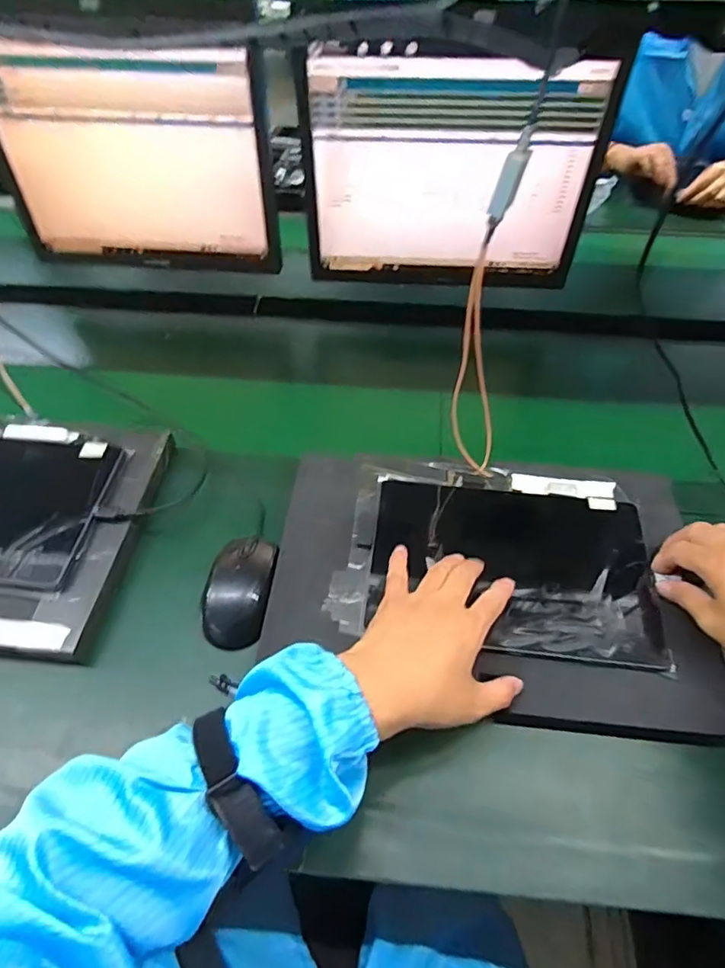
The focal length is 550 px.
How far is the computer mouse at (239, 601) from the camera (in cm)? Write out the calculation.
Edges: (249, 537), (223, 650)
Actual span ≈ 10.9 cm
Span in pixels = √((249 - 223)² + (650 - 537)²) = 116 px
Distance = focal length × actual span / span in pixels = 550 × 10.9 / 116 = 51.7 cm
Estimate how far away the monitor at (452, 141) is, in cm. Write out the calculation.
Edges: (295, 70), (630, 70)
Actual span ≈ 42.7 cm
Span in pixels = 630 - 295 = 335 px
Distance = focal length × actual span / span in pixels = 550 × 42.7 / 335 = 70.1 cm
